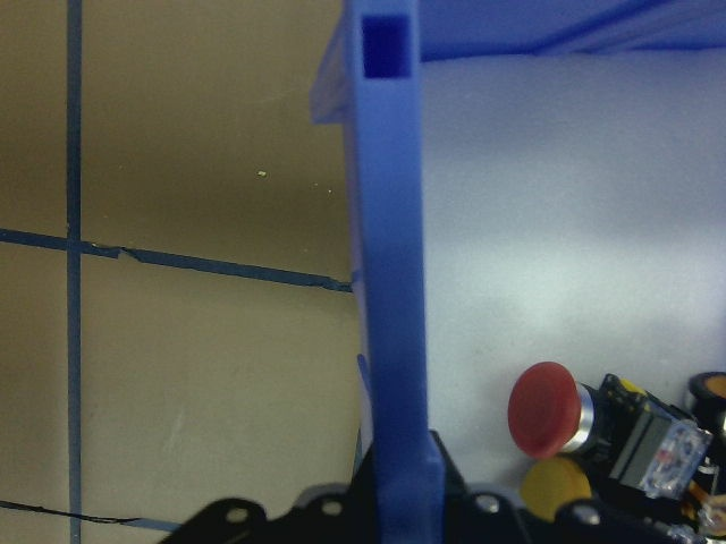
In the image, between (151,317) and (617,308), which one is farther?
(151,317)

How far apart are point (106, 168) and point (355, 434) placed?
0.280m

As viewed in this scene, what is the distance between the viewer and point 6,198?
1.277 ft

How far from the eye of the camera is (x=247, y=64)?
36.1 cm

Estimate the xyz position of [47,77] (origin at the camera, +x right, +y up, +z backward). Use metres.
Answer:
(-0.225, 0.136, -0.367)

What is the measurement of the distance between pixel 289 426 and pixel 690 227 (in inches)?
12.50

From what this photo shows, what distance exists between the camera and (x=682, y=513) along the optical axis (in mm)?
222

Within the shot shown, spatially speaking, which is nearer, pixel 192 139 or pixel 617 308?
pixel 617 308

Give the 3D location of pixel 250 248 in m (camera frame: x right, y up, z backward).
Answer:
(-0.088, 0.017, -0.393)

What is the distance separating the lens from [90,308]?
409mm

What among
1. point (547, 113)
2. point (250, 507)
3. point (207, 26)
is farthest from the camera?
point (207, 26)

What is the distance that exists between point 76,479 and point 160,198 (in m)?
0.258

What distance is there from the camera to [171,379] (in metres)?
0.421

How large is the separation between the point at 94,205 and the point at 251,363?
0.546ft

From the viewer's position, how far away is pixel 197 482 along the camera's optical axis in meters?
0.443

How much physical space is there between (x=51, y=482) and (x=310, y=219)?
0.323 m

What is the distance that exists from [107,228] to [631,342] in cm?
35.8

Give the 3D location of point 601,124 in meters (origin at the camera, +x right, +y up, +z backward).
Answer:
(0.107, 0.067, -0.239)

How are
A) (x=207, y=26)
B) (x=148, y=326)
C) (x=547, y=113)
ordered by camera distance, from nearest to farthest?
1. (x=547, y=113)
2. (x=207, y=26)
3. (x=148, y=326)

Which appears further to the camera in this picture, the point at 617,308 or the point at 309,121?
the point at 309,121

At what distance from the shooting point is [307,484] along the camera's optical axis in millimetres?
440

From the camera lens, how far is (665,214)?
250 millimetres

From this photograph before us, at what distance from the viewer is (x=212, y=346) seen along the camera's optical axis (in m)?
0.413
